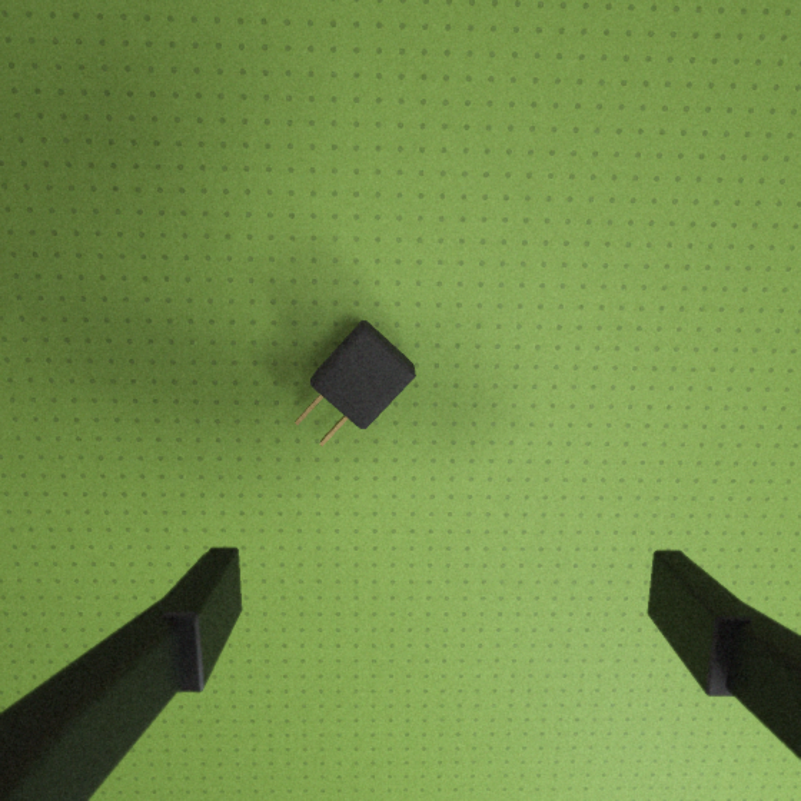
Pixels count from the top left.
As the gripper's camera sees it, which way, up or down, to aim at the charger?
up

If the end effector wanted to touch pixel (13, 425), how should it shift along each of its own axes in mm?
170 mm to the left; 10 mm up; 105 mm forward

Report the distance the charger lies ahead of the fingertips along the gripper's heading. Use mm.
about 85 mm

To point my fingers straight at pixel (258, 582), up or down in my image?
down

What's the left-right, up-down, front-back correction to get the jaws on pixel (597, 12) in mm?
60 mm to the right; 163 mm up; 108 mm forward

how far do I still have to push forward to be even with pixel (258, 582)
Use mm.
about 110 mm

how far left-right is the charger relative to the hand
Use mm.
25 mm to the left

